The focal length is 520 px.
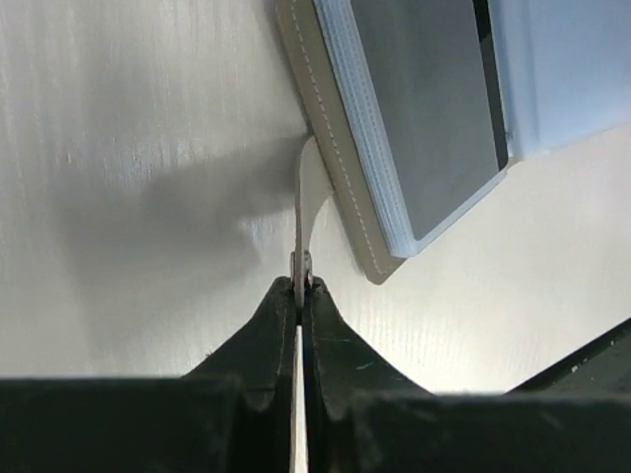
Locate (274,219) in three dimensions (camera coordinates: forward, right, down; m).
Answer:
(0.158, -0.013, -0.005)

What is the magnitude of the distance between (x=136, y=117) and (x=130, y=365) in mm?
69

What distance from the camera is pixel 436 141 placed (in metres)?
0.171

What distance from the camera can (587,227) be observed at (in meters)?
0.283

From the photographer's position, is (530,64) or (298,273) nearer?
(298,273)

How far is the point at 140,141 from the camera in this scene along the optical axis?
0.126 meters

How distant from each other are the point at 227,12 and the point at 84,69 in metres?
0.038

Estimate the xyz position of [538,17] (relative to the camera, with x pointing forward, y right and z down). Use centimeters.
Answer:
(17.5, 7.5, -7.4)

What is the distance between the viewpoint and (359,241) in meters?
0.174

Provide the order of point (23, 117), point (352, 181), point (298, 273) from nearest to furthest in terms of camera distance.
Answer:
point (23, 117), point (298, 273), point (352, 181)

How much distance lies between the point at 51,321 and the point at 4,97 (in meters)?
0.055

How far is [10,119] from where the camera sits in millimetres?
107

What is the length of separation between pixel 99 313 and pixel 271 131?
6.8cm

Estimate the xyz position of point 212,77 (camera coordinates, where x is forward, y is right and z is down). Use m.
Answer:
(0.131, -0.026, -0.041)

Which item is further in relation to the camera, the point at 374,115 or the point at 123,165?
the point at 374,115

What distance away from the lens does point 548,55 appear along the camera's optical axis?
18.3cm

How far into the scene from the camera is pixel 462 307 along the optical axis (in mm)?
235

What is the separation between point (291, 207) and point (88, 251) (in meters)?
0.060

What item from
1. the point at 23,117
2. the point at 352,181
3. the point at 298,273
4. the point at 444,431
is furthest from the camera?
the point at 352,181

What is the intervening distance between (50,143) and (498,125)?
0.481ft

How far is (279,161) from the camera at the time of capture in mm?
152

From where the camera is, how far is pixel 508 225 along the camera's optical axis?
0.236 m
